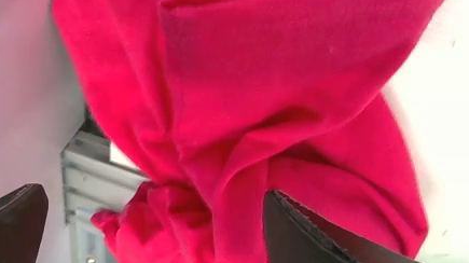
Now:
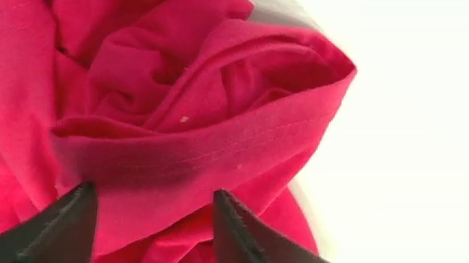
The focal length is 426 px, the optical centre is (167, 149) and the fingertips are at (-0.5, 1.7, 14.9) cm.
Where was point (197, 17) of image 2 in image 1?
out of view
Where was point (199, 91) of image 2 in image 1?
out of view
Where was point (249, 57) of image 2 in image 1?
out of view
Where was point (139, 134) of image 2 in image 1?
out of view
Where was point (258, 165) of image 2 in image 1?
[351, 52]
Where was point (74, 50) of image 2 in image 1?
out of view
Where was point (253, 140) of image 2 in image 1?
[346, 18]
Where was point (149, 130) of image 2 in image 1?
out of view
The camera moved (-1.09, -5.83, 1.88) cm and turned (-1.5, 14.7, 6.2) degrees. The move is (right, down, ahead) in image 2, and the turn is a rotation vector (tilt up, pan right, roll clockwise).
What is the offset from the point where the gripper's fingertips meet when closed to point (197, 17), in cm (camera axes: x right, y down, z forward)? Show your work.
In image 1: out of view, so can't triangulate
Depth ≈ 15.4 cm
Right of the camera = (x - centre x) × depth / focal length = (197 - 167) × 15.4 / 426 = 1.1 cm
Down from the camera = (y - centre y) × depth / focal length = (17 - 149) × 15.4 / 426 = -4.8 cm
Offset = (right, down, depth) - fingertips = (1.1, -4.8, 15.4) - (-0.5, 1.7, 14.9) = (1.6, -6.5, 0.5) cm
If I closed now, would that point be between the fingertips? no
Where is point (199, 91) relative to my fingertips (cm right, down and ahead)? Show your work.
In image 1: out of view, so can't triangulate
Depth ≈ 13.6 cm
Right of the camera = (x - centre x) × depth / focal length = (199 - 167) × 13.6 / 426 = 1.0 cm
Down from the camera = (y - centre y) × depth / focal length = (91 - 149) × 13.6 / 426 = -1.9 cm
Offset = (right, down, depth) - fingertips = (1.0, -1.9, 13.6) - (-0.5, 1.7, 14.9) = (1.5, -3.6, -1.3) cm
If I closed now, would that point be between the fingertips? no
